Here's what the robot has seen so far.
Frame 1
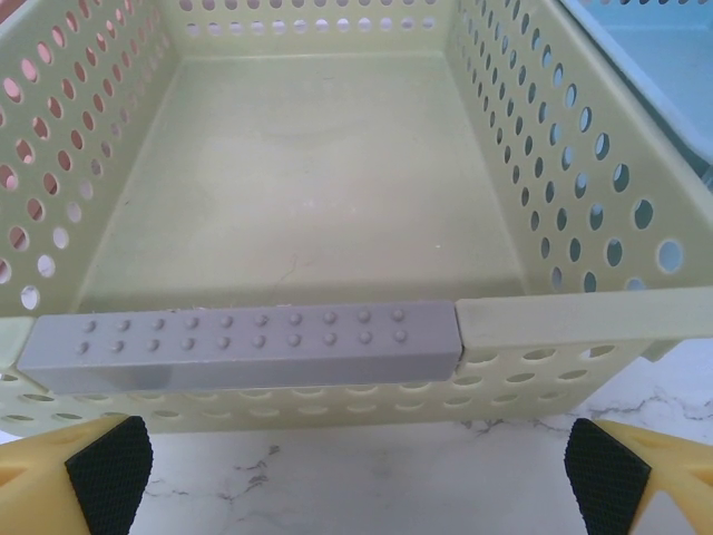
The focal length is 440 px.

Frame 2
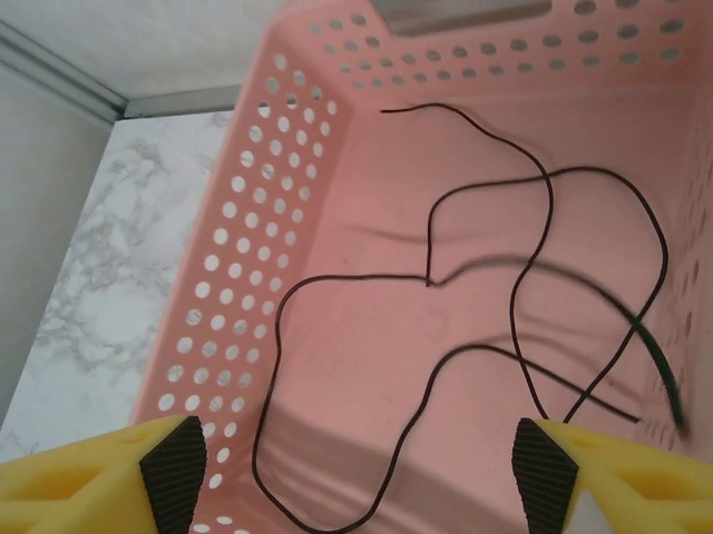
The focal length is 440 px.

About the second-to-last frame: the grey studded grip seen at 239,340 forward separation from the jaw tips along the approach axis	0.3 inches.
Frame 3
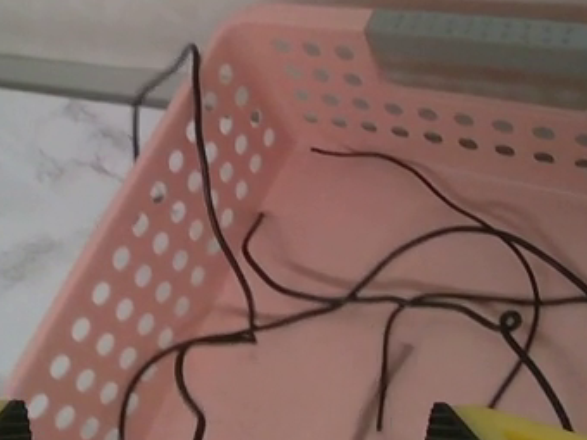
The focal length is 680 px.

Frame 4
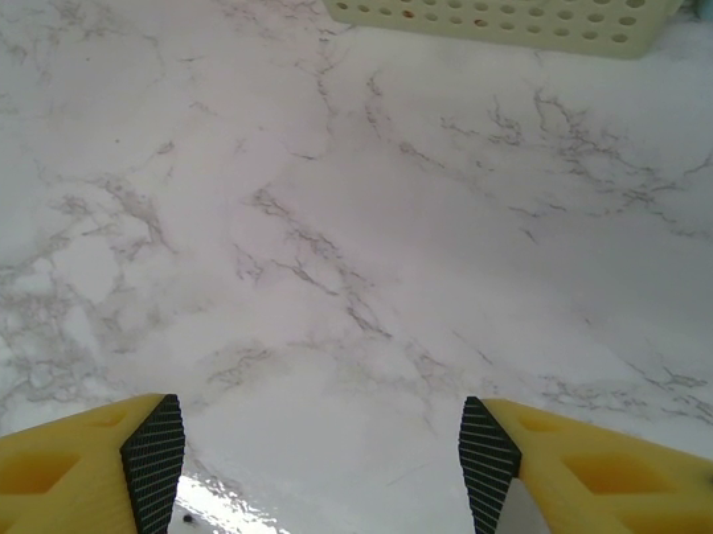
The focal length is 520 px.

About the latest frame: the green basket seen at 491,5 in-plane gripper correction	Right by 3.6 inches, up by 2.1 inches.
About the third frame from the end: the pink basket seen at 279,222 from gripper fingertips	7.3 inches.
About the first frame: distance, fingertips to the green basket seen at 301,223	5.2 inches.
